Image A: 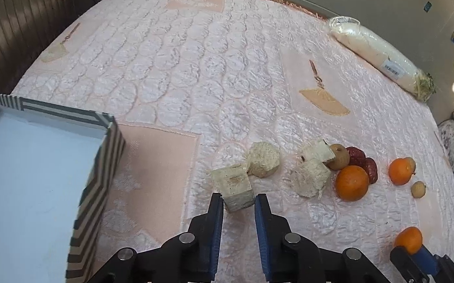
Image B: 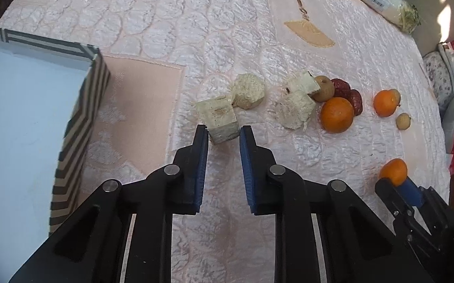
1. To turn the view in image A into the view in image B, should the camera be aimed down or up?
down
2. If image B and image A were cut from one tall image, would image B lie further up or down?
down
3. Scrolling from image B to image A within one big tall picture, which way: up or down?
up
